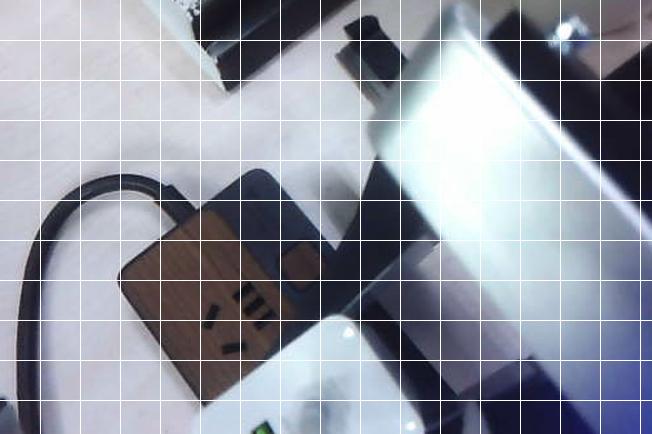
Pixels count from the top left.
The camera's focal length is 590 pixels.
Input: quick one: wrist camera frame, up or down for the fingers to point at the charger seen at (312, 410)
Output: down
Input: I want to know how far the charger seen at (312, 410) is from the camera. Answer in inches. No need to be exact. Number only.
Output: 5
